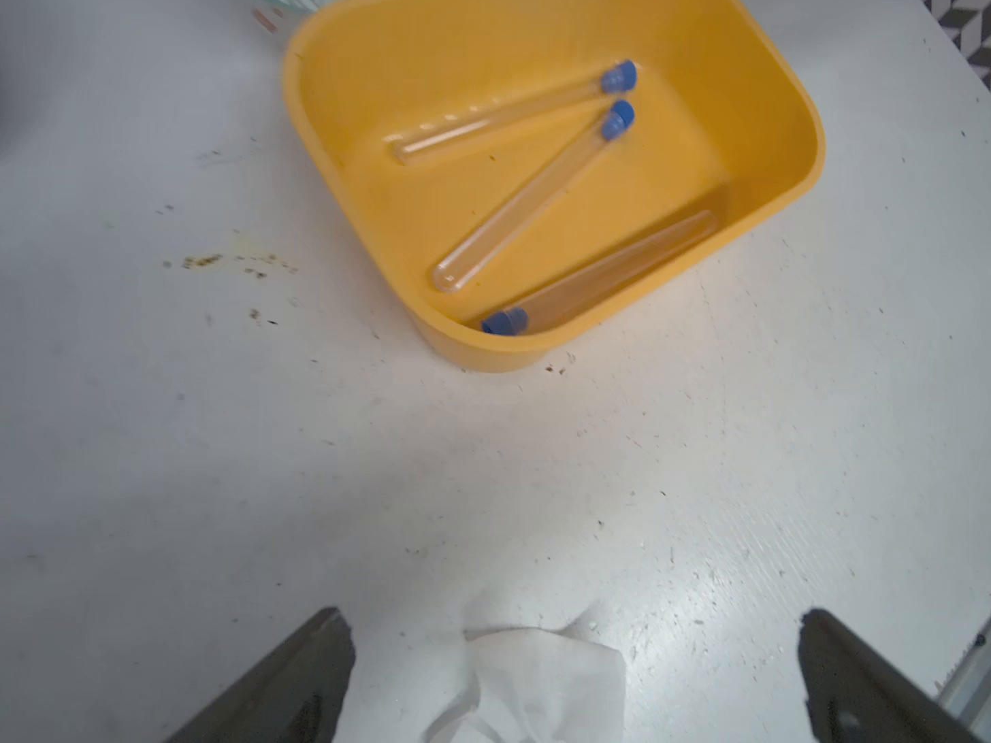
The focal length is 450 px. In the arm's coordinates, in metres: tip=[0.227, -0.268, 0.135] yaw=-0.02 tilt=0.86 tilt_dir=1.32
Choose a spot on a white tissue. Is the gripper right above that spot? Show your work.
White tissue: at (550, 682)
Going straight down, the gripper lands at: (477, 580)
Offset right in the image ≈ 0.033 m
Offset up in the image ≈ -0.038 m
Image right, in the arm's axes = (cos(yaw), sin(yaw)) = (cos(-0.02), sin(-0.02)) = (1.000, -0.020)
Image up, in the arm's axes = (-sin(yaw), cos(yaw)) = (0.020, 1.000)
Move = offset right * image right + offset up * image up = 0.033 * (1.000, -0.020) + (-0.038) * (0.020, 1.000) = (0.032, -0.039) m
New position = tip + move = (0.227, -0.268) + (0.032, -0.039) = (0.259, -0.307) m
Length of the move = sqrt(0.032^2 + (-0.039)^2) = 0.050 m
Lined up (within 0.02 m)? 0.050 >= 0.02, so no
